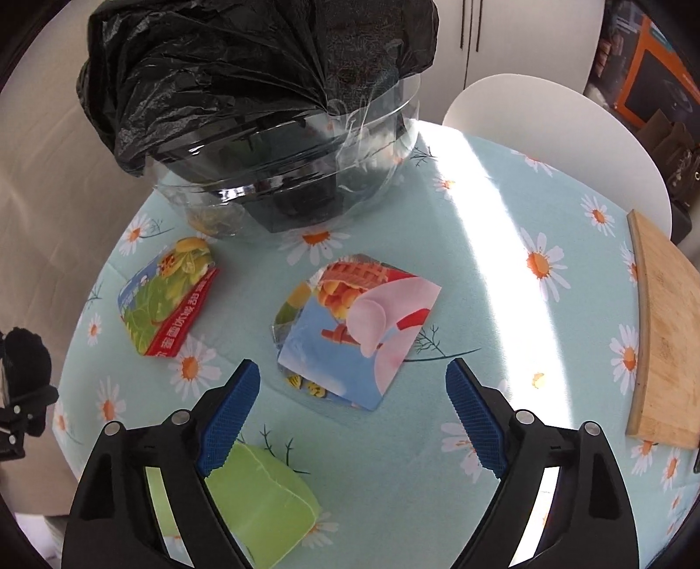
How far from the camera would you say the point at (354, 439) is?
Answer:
It's 14.8 cm away.
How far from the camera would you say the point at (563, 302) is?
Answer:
It's 16.2 cm away.
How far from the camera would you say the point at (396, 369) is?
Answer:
It's 15.5 cm away.
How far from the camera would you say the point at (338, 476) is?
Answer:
It's 13.9 cm away.
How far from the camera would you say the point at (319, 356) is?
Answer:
It's 14.7 cm away.
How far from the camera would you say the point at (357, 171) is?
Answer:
It's 14.7 cm away.
